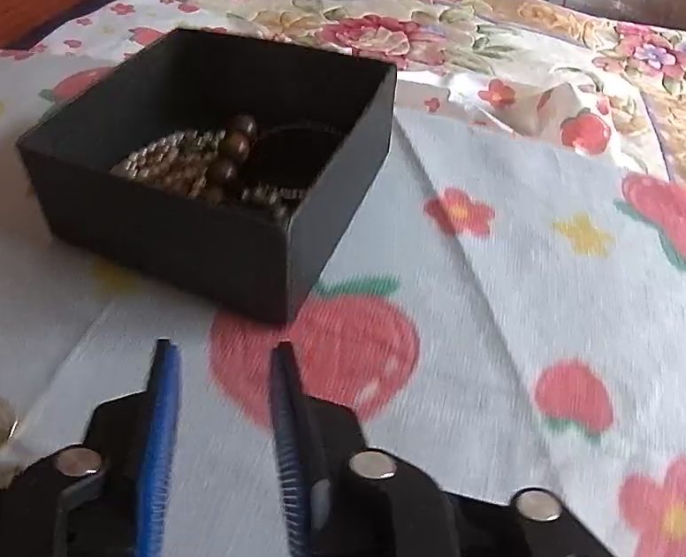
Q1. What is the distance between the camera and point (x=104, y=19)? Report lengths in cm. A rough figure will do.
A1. 90 centimetres

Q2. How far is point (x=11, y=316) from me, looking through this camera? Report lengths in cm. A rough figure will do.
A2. 20 centimetres

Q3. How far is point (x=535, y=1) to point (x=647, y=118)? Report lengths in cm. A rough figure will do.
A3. 45 centimetres

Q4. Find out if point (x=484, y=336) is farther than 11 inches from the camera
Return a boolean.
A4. False

